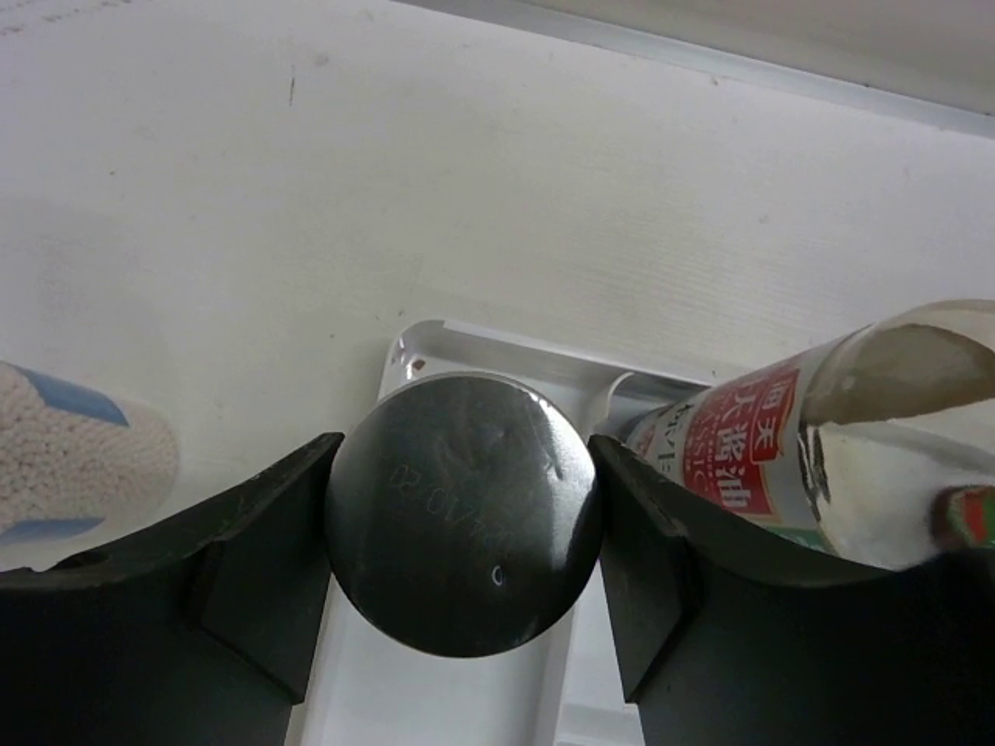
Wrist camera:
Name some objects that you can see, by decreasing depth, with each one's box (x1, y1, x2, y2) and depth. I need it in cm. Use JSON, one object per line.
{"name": "white plastic tray", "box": [302, 322, 703, 746], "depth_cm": 24.3}
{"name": "cotton swab container", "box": [0, 362, 179, 570], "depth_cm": 20.1}

